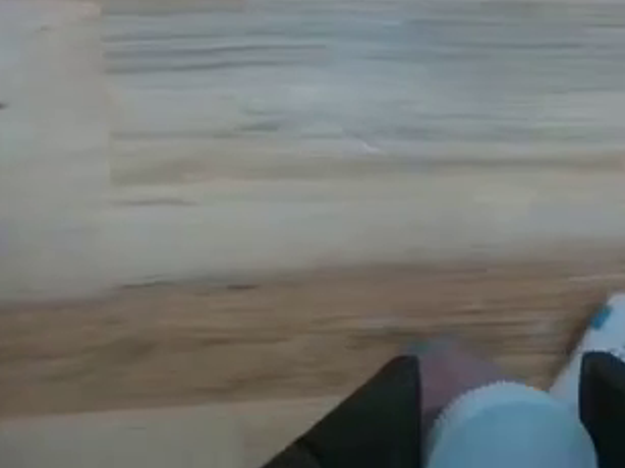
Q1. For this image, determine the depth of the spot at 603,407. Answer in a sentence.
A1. I'd say 8.4 centimeters.

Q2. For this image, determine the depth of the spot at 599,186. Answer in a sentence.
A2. I'd say 14.8 centimeters.

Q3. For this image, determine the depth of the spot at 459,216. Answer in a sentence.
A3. I'd say 15.0 centimeters.

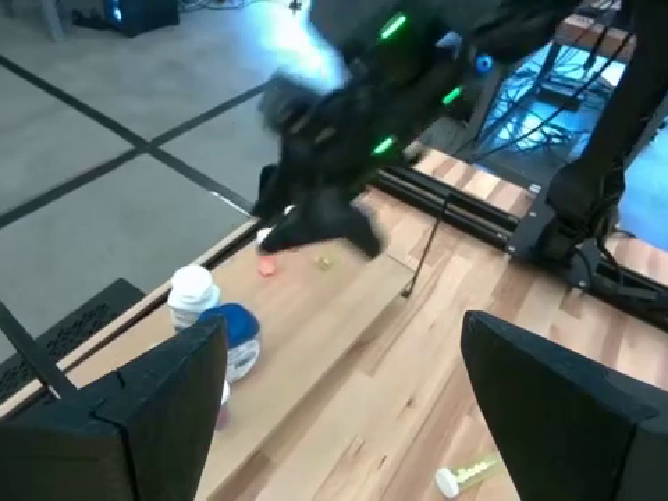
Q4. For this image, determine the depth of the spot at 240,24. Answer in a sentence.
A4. I'd say 345.4 centimeters.

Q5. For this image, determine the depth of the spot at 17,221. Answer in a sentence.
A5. I'd say 176.0 centimeters.

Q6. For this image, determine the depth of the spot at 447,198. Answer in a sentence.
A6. I'd say 77.7 centimeters.

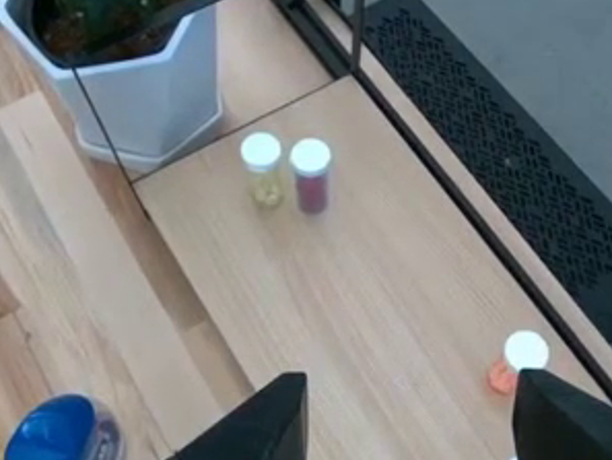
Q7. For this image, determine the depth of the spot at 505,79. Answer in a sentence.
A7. I'd say 169.2 centimeters.

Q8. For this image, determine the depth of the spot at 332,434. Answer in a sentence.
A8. I'd say 42.5 centimeters.

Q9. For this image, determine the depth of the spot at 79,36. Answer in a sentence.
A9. I'd say 47.2 centimeters.

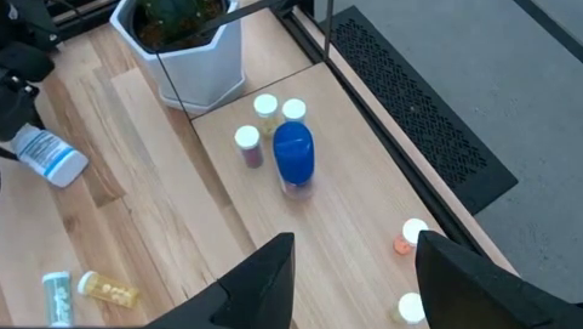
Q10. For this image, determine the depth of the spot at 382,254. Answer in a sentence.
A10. I'd say 43.4 centimeters.

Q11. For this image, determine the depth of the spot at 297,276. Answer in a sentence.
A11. I'd say 42.9 centimeters.

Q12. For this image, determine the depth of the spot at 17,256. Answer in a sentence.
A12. I'd say 49.8 centimeters.

